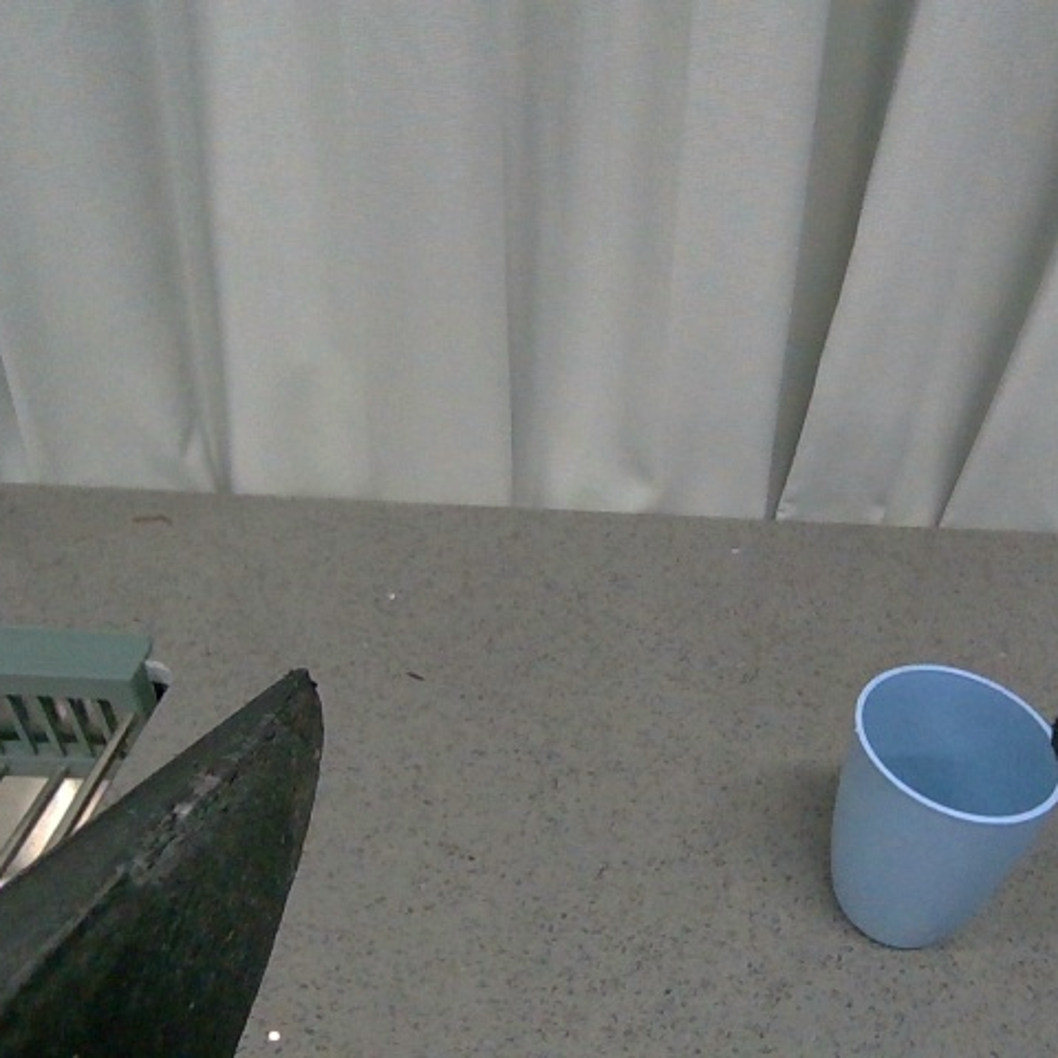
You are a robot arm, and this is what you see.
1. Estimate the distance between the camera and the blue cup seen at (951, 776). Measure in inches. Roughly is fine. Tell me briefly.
Around 15in.
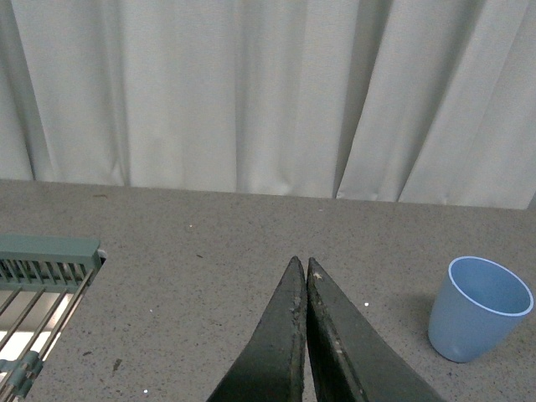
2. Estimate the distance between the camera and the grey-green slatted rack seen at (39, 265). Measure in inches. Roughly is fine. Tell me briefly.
Around 19in.
